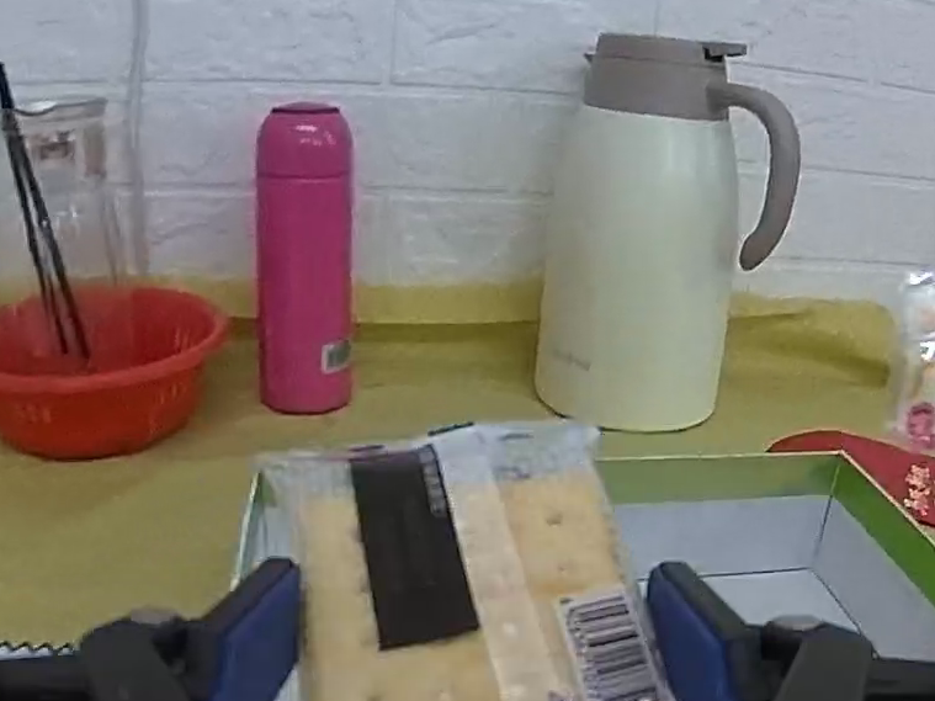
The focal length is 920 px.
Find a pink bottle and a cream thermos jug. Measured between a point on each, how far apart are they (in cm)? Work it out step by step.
Pink bottle: at (303, 258), depth ≈ 57.2 cm
Cream thermos jug: at (651, 250), depth ≈ 57.7 cm
Difference across the image ≈ 22.0 cm
Depth difference = 57.7 − 57.2 = 0.5 cm
Straight-line distance = √(difference across the image² + depth difference²) = √(22.0² + 0.5²) = 22.0 cm
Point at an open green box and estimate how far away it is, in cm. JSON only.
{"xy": [898, 522], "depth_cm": 37.8}
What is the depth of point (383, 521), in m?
0.15
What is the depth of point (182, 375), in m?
0.53
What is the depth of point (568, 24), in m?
0.63
